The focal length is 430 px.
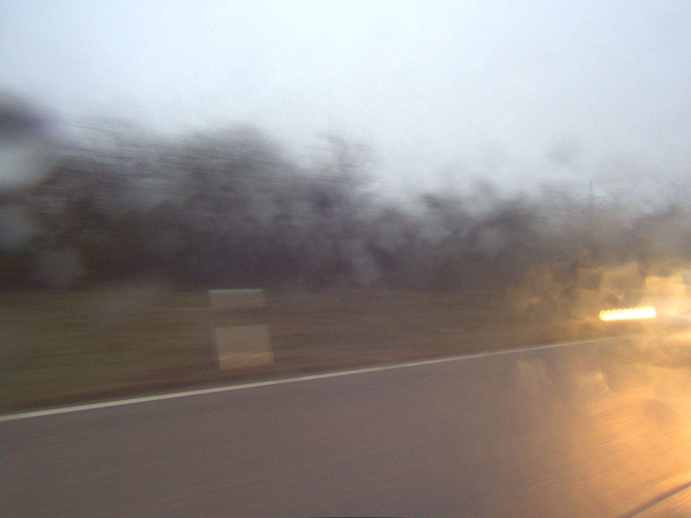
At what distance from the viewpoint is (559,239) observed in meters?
14.9

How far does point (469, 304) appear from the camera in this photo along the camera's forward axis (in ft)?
37.6

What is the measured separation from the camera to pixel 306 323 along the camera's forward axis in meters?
8.76

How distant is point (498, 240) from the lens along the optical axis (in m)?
14.7

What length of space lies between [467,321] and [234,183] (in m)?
6.62

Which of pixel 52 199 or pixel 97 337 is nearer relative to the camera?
pixel 97 337

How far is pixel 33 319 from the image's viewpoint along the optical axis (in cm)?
708

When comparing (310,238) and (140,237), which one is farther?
(310,238)

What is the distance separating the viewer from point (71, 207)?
8.75 m

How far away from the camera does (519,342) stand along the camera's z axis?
25.1 feet

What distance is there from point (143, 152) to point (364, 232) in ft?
19.1

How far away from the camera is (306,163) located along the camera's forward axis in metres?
13.3

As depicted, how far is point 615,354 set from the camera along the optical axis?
683 centimetres

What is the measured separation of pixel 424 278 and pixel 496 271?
307cm

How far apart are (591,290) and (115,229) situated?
47.9ft

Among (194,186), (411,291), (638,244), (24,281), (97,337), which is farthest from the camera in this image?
(638,244)

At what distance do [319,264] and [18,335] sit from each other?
607 cm

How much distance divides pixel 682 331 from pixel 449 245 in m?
6.45

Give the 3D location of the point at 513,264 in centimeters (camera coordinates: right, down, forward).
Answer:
(569, 19, 1425)

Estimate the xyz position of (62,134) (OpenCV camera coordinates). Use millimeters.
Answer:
(-6171, -2603, 9521)

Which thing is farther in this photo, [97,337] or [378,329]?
[378,329]

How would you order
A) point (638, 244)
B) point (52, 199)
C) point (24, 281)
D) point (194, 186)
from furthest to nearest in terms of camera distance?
point (638, 244) → point (194, 186) → point (52, 199) → point (24, 281)

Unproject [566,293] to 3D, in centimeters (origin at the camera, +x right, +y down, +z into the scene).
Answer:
(749, 112, 1414)
